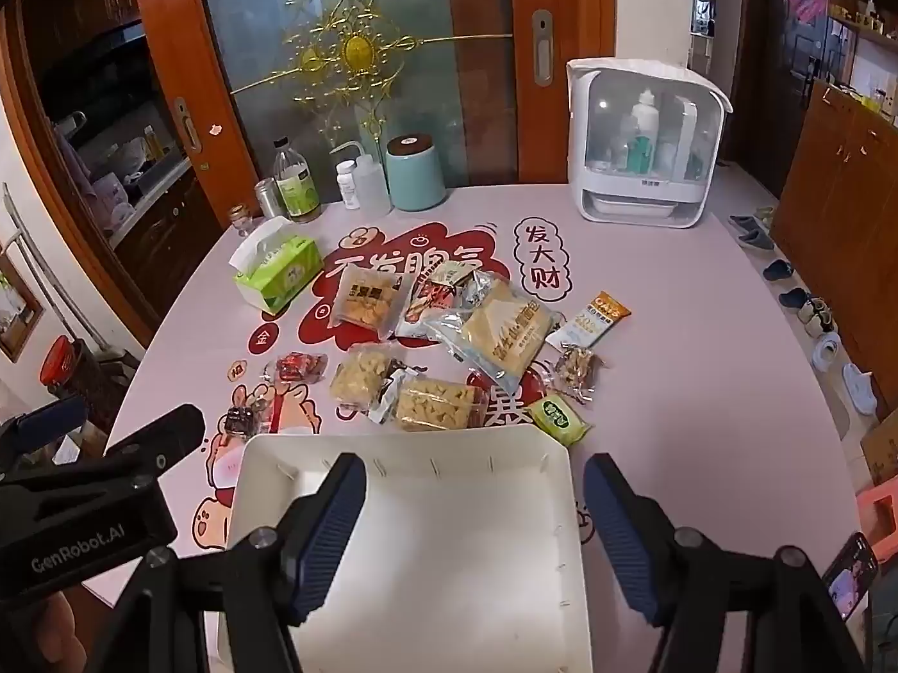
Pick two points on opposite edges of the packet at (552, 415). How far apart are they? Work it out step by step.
Physical span: about 6.4 cm
Edge pixels: (538, 401), (579, 440)
Span in pixels = sqrt((579 - 538)^2 + (440 - 401)^2) = 57 px
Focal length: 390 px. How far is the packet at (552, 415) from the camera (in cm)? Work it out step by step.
Distance = focal length * physical span / span in pixels = 390 * 6.4 / 57 = 43.8 cm
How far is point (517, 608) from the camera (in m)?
0.31
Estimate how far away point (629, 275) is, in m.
0.58
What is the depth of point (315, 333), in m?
0.55
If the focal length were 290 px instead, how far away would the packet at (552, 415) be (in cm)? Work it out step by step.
Distance = focal length * physical span / span in pixels = 290 * 6.4 / 57 = 32.6 cm
